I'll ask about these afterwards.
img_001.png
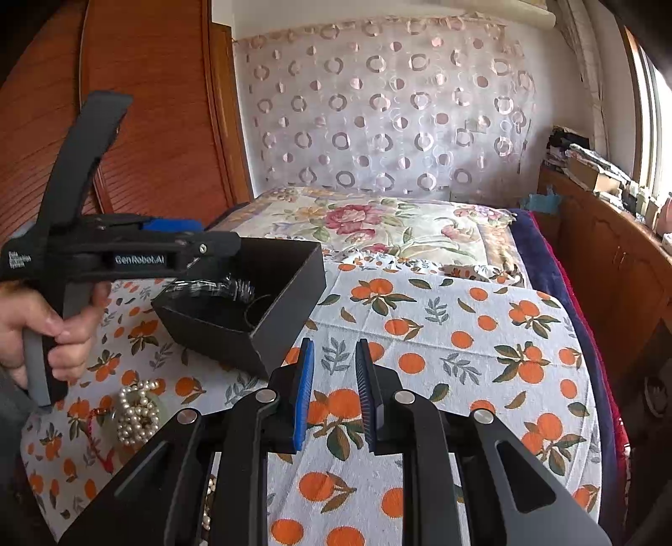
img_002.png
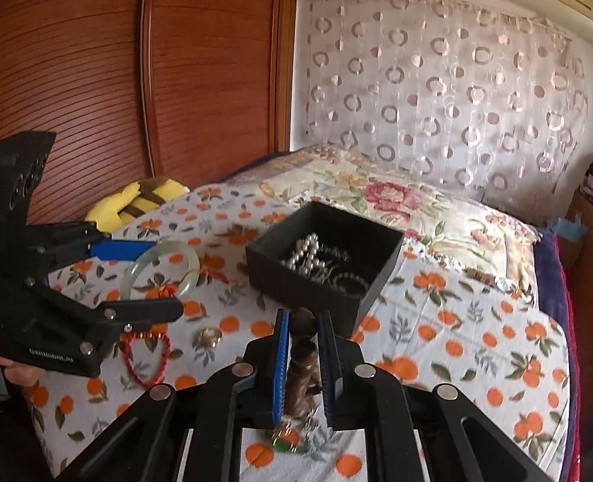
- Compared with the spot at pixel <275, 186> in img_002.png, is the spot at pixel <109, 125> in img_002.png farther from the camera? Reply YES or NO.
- NO
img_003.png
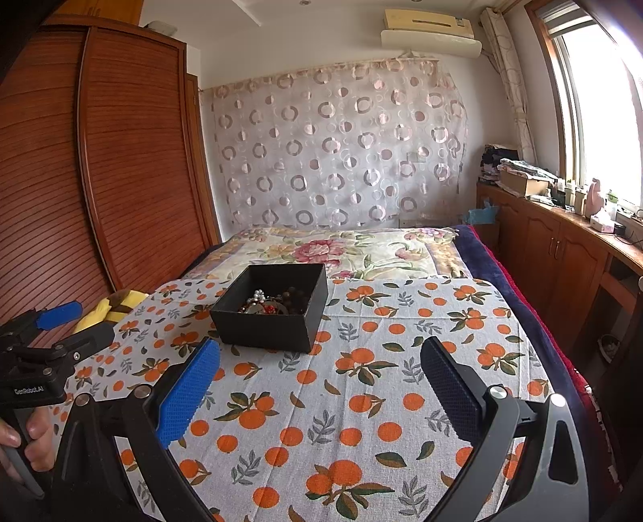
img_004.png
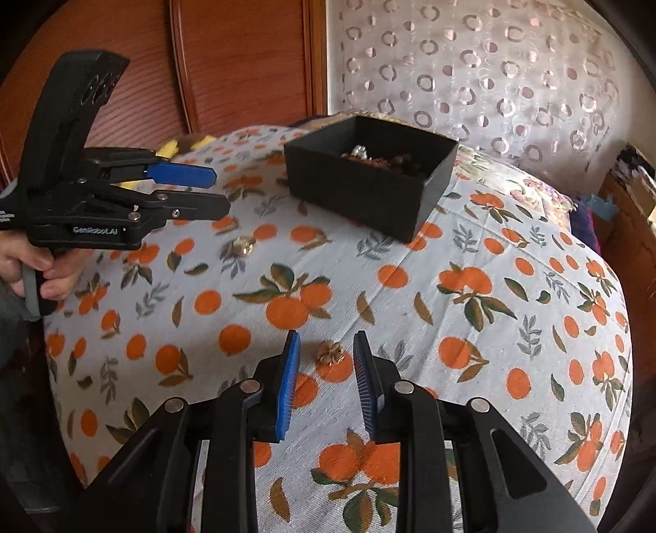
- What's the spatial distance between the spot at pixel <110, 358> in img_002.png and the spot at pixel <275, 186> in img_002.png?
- 90.9 centimeters
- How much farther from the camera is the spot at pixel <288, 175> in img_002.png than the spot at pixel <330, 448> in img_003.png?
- 96.9 centimeters
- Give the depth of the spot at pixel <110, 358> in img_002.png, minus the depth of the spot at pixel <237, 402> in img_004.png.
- 13.8 centimeters
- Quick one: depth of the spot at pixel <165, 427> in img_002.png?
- 5.2 centimeters
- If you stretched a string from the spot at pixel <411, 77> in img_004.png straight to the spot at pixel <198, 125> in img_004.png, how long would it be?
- 166.7 centimeters
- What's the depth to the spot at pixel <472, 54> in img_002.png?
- 121.0 centimeters
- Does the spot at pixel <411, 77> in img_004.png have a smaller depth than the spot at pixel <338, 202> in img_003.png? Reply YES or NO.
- YES
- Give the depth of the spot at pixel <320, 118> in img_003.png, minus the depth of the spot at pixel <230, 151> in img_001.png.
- 60.1 centimeters
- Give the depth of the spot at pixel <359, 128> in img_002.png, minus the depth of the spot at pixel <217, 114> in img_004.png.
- 124.7 centimeters
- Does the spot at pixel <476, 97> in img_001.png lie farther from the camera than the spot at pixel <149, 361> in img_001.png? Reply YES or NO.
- YES
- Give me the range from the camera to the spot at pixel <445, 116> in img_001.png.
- 146.7 centimeters
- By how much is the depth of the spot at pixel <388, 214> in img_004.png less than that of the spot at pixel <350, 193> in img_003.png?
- 189.6 centimeters
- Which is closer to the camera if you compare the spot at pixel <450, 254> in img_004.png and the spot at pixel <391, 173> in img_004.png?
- the spot at pixel <391, 173> in img_004.png
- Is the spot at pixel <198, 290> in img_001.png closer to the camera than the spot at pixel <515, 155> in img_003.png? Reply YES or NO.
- YES
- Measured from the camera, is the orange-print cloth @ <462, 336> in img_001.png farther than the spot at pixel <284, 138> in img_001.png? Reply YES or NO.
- NO
